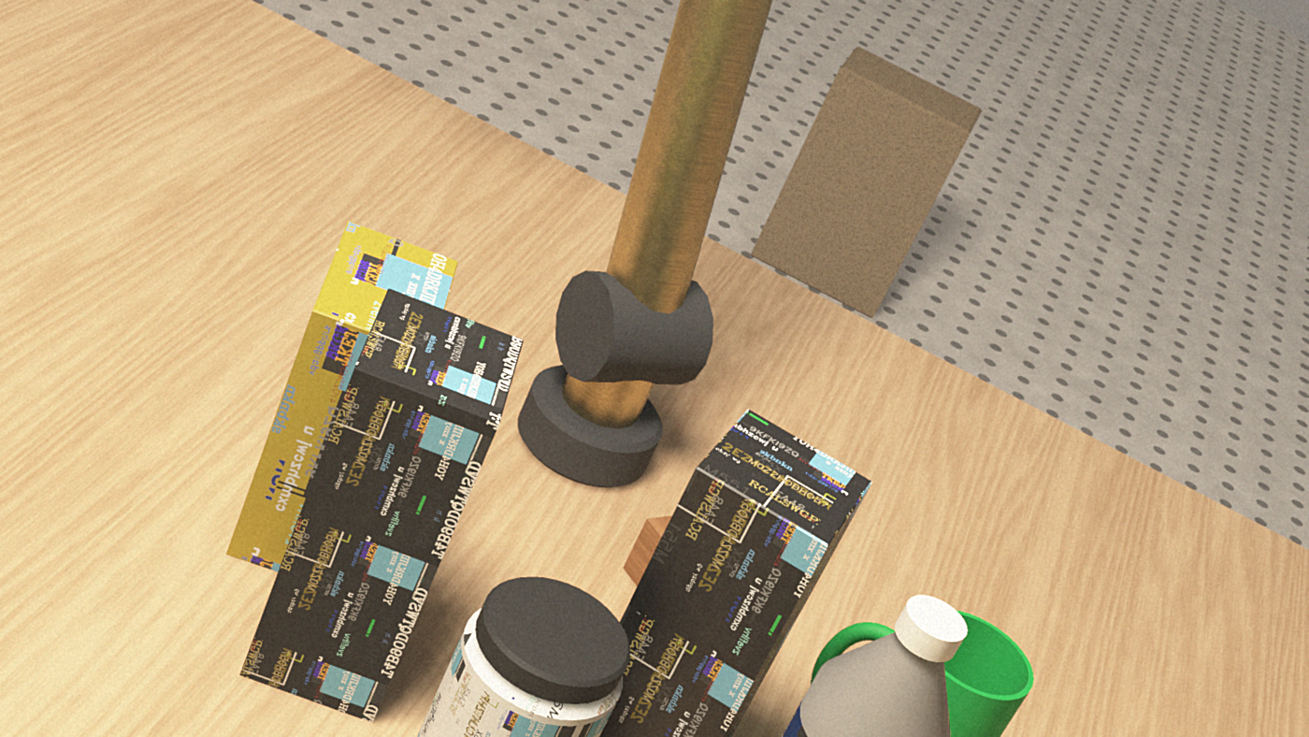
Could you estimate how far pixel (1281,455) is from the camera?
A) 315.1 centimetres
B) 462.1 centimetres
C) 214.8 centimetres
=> A
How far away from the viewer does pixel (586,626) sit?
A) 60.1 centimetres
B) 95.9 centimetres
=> B
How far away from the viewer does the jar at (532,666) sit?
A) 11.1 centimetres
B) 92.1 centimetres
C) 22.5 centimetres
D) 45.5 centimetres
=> B
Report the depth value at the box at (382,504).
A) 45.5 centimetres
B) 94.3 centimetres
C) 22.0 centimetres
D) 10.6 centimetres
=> B
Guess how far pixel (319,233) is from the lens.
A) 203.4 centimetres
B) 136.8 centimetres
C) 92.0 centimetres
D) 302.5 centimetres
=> B
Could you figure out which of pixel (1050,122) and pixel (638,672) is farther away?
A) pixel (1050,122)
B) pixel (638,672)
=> A
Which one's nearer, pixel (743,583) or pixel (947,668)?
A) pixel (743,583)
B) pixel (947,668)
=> A
